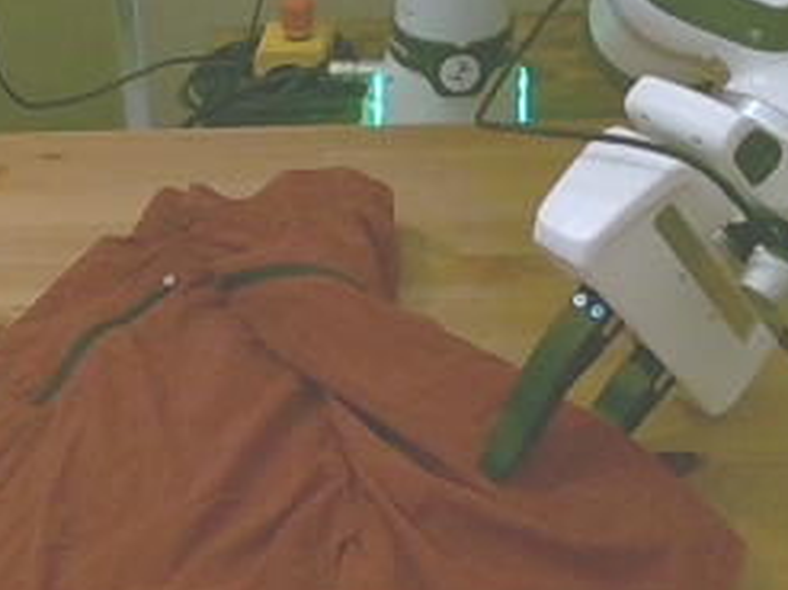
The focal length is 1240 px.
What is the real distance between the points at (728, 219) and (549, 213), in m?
0.09
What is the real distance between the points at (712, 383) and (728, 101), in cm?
15.2
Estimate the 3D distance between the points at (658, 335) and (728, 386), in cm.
8.4
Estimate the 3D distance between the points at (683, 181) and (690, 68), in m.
0.13
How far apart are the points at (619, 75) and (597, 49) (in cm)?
2.0
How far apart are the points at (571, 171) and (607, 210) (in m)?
0.03
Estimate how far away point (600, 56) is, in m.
0.73
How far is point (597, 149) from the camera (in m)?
0.58
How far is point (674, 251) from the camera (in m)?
0.59
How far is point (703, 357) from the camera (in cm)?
64.2
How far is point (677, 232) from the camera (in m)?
0.59
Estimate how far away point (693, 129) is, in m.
0.57
